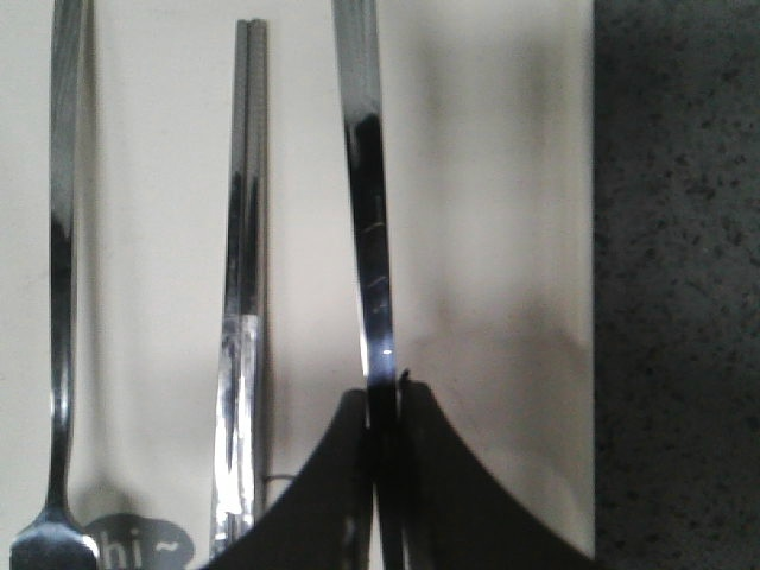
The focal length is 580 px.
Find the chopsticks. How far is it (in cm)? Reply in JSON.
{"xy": [244, 238], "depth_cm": 15.1}
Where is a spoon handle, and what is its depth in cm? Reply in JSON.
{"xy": [366, 177], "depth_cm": 9.8}
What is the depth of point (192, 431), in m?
0.154
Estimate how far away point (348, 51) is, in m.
0.146
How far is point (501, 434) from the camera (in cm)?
14.3
